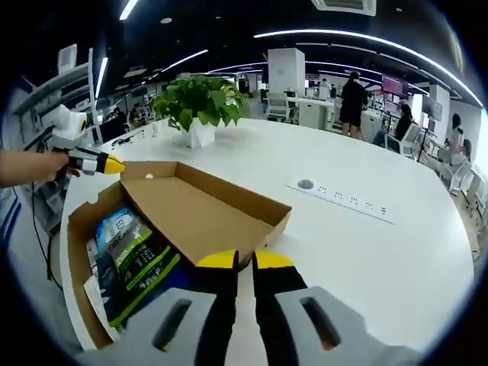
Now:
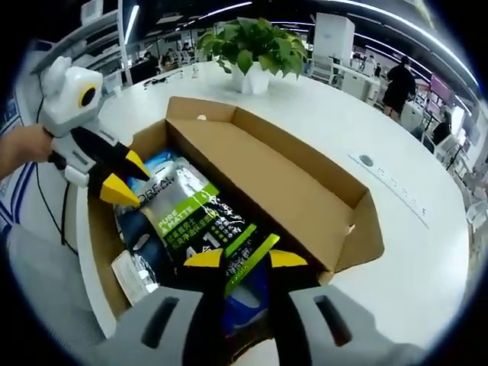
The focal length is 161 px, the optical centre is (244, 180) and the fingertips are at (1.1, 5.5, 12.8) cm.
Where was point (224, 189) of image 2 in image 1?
[155, 231]
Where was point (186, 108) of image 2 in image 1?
[135, 170]
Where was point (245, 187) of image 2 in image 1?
[163, 226]
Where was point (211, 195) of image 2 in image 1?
[147, 235]
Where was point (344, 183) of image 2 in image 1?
[266, 210]
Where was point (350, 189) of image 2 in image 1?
[273, 211]
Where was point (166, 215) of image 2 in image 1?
[121, 253]
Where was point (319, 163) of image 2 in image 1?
[241, 196]
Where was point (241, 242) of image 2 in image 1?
[156, 262]
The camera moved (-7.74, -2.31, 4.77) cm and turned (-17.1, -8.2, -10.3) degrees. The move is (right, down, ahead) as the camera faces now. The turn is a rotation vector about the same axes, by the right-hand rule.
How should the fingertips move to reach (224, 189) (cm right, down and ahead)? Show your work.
In image 1: (155, 231)
Lens distortion: too large to triangulate
Depth: about 15.6 cm
Right of the camera = (x - centre x) * depth / focal length = (224 - 244) * 15.6 / 161 = -1.9 cm
Down from the camera = (y - centre y) * depth / focal length = (189 - 180) * 15.6 / 161 = 0.9 cm
Offset = (right, down, depth) - fingertips = (-1.9, 0.9, 15.6) - (1.1, 5.5, 12.8) = (-3.0, -4.6, 2.8) cm
Between the fingers? no
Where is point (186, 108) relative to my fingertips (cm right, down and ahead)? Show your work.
In image 1: (135, 170)
Lens distortion: too large to triangulate
Depth: about 24.8 cm
Right of the camera: about -10.1 cm
Down from the camera: about -12.5 cm
Offset = (right, down, depth) - fingertips = (-10.1, -12.5, 24.8) - (1.1, 5.5, 12.8) = (-11.2, -18.0, 12.0) cm
Between the fingers? no
